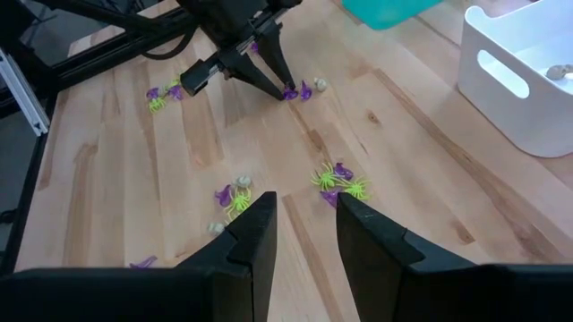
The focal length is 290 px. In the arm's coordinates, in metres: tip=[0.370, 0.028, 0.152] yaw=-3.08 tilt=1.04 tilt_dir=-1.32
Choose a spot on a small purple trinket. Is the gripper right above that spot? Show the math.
Small purple trinket: pixel (224, 196)
Where the gripper would land: (357, 297)
Error right in the picture ≈ -0.125 m
Error up in the picture ≈ 0.105 m
Picture right, in the arm's axes = (cos(yaw), sin(yaw)) = (cos(-3.08), sin(-3.08)) = (-0.998, -0.062)
Picture up, in the arm's axes = (-sin(yaw), cos(yaw)) = (0.062, -0.998)
Move = error right × picture right + error up × picture up = -0.125 × (-0.998, -0.062) + 0.105 × (0.062, -0.998) = (0.131, -0.097) m
Target = tip + move = (0.370, 0.028) + (0.131, -0.097) = (0.501, -0.069) m
Length of the move = √(0.131² + (-0.097)²) = 0.163 m
Lined up (within 0.02 m)? 0.163 ≥ 0.02, so no
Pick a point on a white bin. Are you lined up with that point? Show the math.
White bin: pixel (517, 43)
Where the gripper would land: (357, 297)
Error right in the picture ≈ 0.203 m
Error up in the picture ≈ 0.230 m
Picture right, in the arm's axes = (cos(yaw), sin(yaw)) = (cos(-3.08), sin(-3.08)) = (-0.998, -0.062)
Picture up, in the arm's axes = (-sin(yaw), cos(yaw)) = (0.062, -0.998)
Move = error right × picture right + error up × picture up = 0.203 × (-0.998, -0.062) + 0.230 × (0.062, -0.998) = (-0.188, -0.242) m
Target = tip + move = (0.370, 0.028) + (-0.188, -0.242) = (0.182, -0.214) m
Length of the move = √((-0.188)² + (-0.242)²) = 0.306 m
Lined up (within 0.02 m)? 0.306 ≥ 0.02, so no
